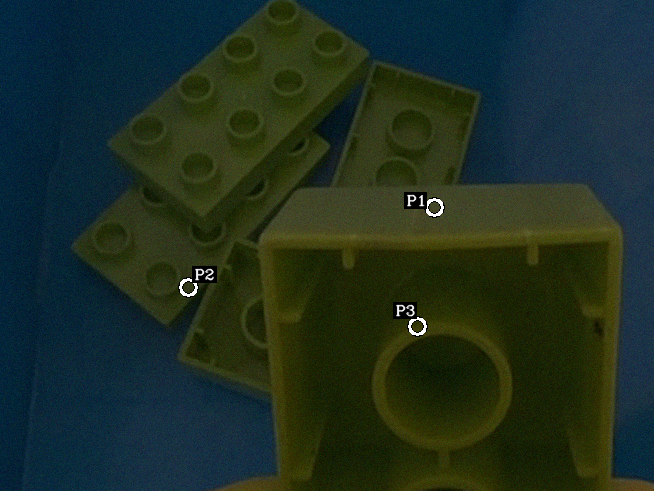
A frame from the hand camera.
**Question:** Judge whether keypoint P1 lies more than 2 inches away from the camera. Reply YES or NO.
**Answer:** YES

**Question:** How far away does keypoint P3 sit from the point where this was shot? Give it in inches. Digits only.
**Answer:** 3

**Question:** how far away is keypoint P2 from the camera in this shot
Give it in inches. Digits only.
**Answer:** 8

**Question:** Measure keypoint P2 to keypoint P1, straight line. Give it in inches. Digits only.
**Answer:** 5

